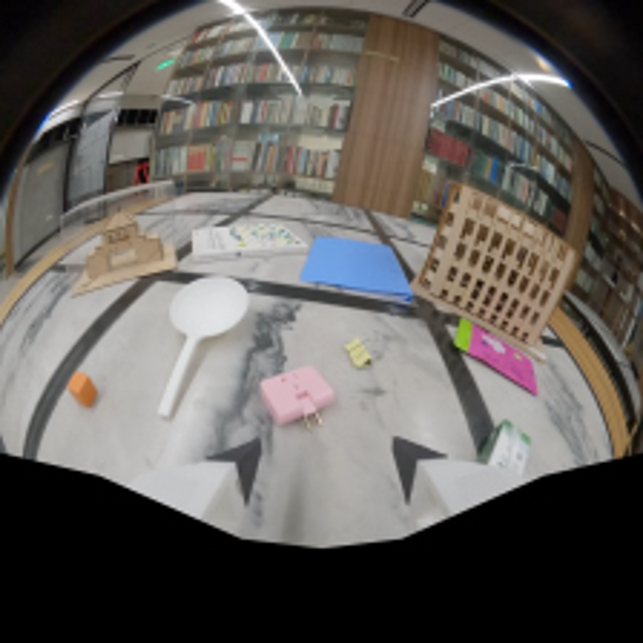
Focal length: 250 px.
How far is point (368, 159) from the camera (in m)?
1.681
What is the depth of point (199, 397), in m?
0.241
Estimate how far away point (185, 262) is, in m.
0.492
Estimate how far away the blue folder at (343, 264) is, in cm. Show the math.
Physical span ≈ 23.5 cm
Edges: (309, 258), (405, 275)
Apparent span = √((405 - 309)² + (275 - 258)²) = 97 px
Distance from the camera = focal length · physical span / apparent span = 250 · 23.5 / 97 = 60.6 cm
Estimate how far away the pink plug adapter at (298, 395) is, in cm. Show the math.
Physical span ≈ 5.7 cm
Edges: (291, 374), (308, 426)
Apparent span = √((308 - 291)² + (426 - 374)²) = 55 px
Distance from the camera = focal length · physical span / apparent span = 250 · 5.7 / 55 = 25.9 cm
